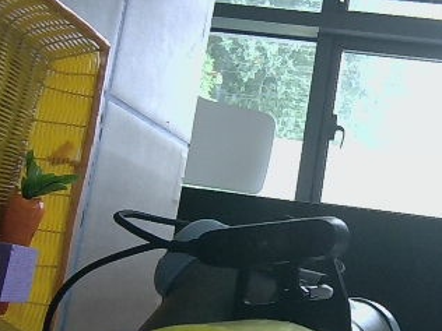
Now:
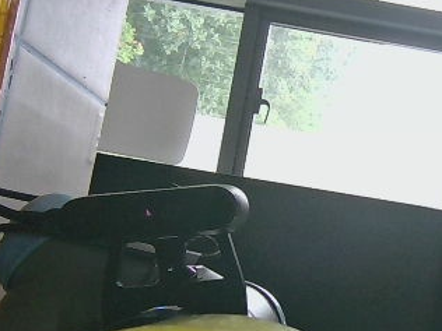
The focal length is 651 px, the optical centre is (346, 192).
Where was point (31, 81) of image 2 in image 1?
[120, 132]
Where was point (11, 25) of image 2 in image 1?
[100, 85]
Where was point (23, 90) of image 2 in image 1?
[112, 140]
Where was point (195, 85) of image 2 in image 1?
[272, 116]
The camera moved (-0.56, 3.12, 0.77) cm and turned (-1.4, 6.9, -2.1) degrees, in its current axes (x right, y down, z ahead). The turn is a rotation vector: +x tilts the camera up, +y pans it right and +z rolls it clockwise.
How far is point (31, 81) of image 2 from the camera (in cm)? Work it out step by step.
Match in image 1: (120, 132)
Lens distortion: small
Without the rotation = (120, 132) rotated by (1.4, -6.9, 2.1) degrees = (30, 102)
Disparity in y = 102 - 81 = 21 px
Pixels from centre = 102 - 192 = -90 px
Depth = (focal length * move down - pixels from centre * move ahead) / disparity = (651 * 3.12 - (-90) * 0.77) / 21 = (2031.12 - (-69.3)) / 21 = 2100.42 / 21 = 100.0 cm
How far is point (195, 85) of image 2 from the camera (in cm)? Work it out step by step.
Match in image 1: (272, 116)
Lens distortion: small
Without the rotation = (272, 116) rotated by (1.4, -6.9, 2.1) degrees = (194, 94)
Disparity in y = 94 - 85 = 9 px, too small to triangulate
Estimated depth ≈ 253.7 cm
